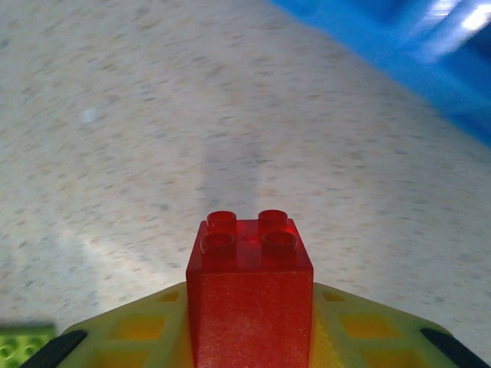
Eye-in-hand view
**To get the tool pointing straight at the larger red lego seen at (x=249, y=272), which way do I go and by how much? Measure in cm. Use a full sentence.**
To face the larger red lego seen at (x=249, y=272) head-on, the hand should translate 0.1 cm to the left and 2.1 cm up.

